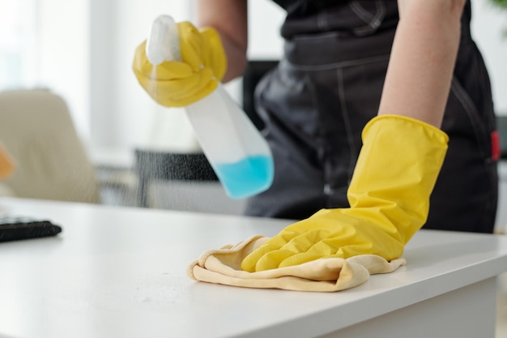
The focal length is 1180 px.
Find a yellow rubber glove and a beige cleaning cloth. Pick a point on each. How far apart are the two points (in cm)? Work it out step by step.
Yellow rubber glove: pixel (369, 198), depth: about 134.1 cm
Beige cleaning cloth: pixel (287, 275), depth: about 120.7 cm
Offset across the image: about 12.3 cm
Depth offset = 134.1 - 120.7 = 13.4 cm
Straight-line distance = sqrt(offset across the image^2 + depth offset^2) = sqrt(12.3^2 + 13.4^2) = 18.2 cm
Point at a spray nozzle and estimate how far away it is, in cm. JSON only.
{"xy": [163, 41], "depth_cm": 152.6}
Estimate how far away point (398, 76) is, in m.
1.39
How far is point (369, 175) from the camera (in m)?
1.35
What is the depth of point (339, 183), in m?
1.87
